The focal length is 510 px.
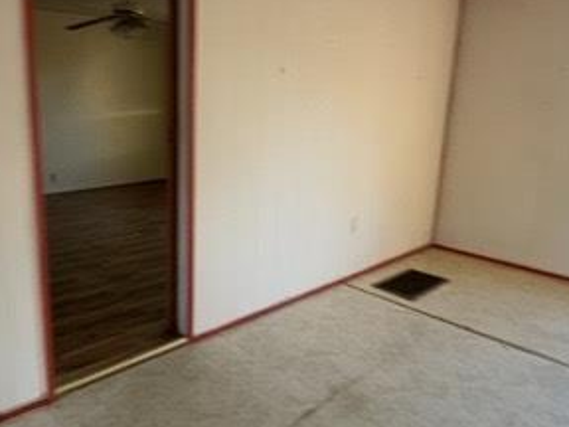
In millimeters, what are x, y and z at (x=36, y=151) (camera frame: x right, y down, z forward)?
(-1088, -273, 2067)

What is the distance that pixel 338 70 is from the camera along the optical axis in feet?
11.7

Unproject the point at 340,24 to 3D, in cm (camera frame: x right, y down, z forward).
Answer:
(34, -126, 348)

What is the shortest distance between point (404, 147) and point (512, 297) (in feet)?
4.63

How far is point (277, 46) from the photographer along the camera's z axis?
306 centimetres

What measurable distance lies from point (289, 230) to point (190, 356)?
1.10 metres

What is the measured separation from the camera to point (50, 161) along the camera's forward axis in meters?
6.60

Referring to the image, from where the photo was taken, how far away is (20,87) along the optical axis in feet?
6.41

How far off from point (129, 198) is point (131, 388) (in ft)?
14.9

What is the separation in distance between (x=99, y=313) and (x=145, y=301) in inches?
13.4

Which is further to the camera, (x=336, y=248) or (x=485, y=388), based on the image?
(x=336, y=248)

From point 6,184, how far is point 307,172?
202 cm

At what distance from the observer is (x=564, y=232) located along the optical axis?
449 centimetres

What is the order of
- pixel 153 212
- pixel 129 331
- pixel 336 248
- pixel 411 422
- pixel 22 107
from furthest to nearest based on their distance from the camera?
pixel 153 212
pixel 336 248
pixel 129 331
pixel 411 422
pixel 22 107

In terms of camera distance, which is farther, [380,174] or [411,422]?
[380,174]

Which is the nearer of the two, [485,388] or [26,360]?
[26,360]

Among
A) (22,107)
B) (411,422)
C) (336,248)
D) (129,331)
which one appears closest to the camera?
(22,107)

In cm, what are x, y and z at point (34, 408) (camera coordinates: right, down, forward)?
(-119, 92, 225)

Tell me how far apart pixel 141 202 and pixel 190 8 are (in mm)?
4297

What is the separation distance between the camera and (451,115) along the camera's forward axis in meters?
4.91

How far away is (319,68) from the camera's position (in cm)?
340

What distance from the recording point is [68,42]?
6.51m

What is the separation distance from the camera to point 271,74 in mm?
3070
